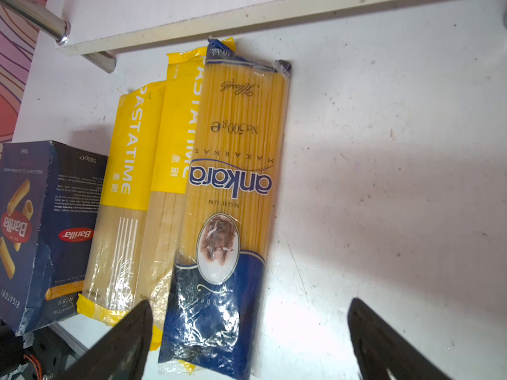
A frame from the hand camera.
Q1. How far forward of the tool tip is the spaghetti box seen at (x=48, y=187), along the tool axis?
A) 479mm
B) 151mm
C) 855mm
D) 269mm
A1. B)

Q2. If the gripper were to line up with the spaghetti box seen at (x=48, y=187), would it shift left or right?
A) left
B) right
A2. A)

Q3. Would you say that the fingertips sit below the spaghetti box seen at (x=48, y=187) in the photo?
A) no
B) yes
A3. B)

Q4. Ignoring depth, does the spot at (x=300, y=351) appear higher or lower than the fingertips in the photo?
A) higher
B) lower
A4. B)

